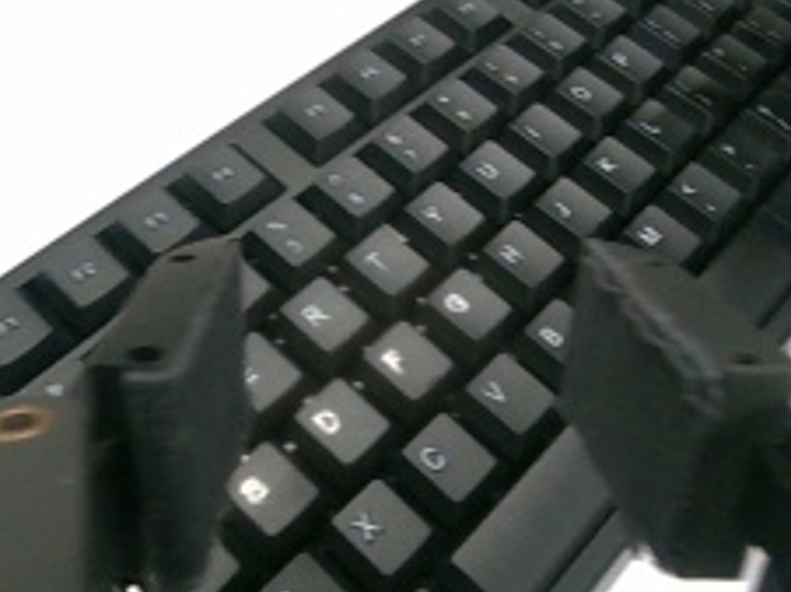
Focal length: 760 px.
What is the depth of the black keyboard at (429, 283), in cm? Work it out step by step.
True size: about 13.1 cm
Endpoints: (295, 83), (615, 560)
Size in the image = sqrt((615 - 295)^2 + (560 - 83)^2) = 574 px
Depth = focal length * true size / size in the image = 760 * 13.1 / 574 = 17.3 cm
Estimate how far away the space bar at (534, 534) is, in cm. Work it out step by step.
True size: about 1.5 cm
Endpoints: (501, 505), (564, 560)
Size in the image = sqrt((564 - 501)^2 + (560 - 505)^2) = 84 px
Depth = focal length * true size / size in the image = 760 * 1.5 / 84 = 13.6 cm
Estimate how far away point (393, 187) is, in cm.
17.7
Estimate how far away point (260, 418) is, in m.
0.144
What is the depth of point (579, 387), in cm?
10.8
